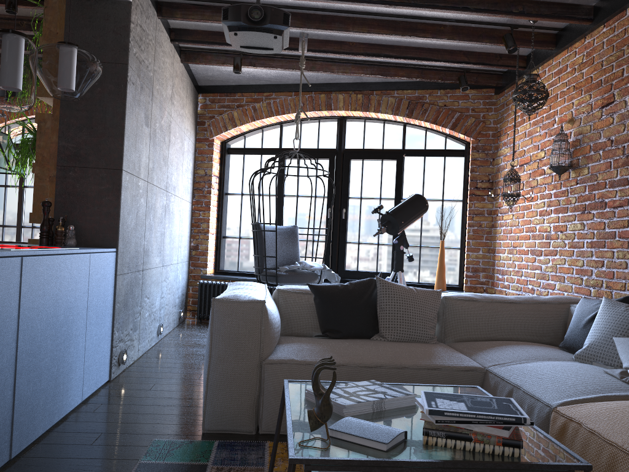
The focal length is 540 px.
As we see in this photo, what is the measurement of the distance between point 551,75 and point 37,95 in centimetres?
392

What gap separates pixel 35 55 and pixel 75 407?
1.75 m

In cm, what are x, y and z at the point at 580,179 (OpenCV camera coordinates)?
(195, -44, 401)

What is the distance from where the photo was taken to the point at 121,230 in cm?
350

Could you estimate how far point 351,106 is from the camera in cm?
596

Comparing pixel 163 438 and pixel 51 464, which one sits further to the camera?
pixel 163 438

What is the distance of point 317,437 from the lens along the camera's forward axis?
1.45 metres

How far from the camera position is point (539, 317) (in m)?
3.42

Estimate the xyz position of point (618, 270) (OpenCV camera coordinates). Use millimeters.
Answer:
(1962, 201, 3511)

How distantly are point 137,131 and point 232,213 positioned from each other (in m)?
40.5

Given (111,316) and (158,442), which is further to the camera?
(111,316)

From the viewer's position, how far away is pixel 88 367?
3.03 meters

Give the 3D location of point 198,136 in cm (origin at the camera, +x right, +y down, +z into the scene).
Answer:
(-136, -121, 640)

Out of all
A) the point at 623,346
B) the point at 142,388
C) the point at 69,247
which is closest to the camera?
the point at 623,346

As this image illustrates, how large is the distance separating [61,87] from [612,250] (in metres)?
3.50

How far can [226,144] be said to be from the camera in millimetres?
6572

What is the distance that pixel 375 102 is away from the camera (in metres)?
5.91

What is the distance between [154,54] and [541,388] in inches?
138

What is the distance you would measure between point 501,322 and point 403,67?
116 inches

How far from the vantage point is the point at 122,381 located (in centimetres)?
346

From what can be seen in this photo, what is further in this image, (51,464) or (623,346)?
(623,346)

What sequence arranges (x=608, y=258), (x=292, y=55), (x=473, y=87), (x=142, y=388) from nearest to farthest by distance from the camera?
(x=142, y=388) < (x=608, y=258) < (x=292, y=55) < (x=473, y=87)

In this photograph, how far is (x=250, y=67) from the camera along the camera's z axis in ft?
17.3
